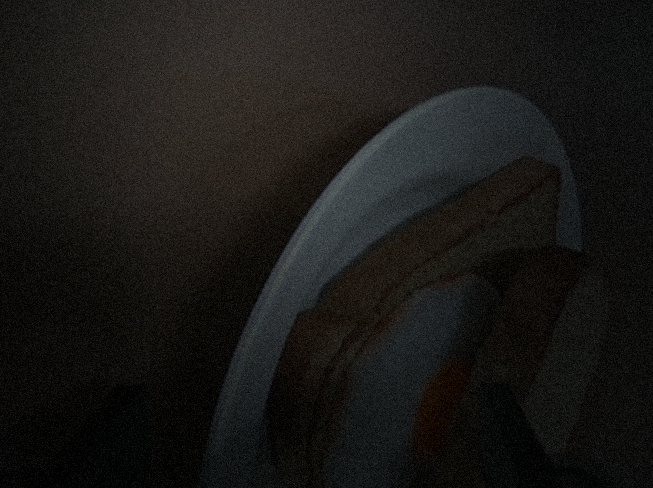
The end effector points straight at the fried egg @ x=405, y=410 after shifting 1 in to the right and 1 in down.
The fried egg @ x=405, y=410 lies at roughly 8 in from the camera.
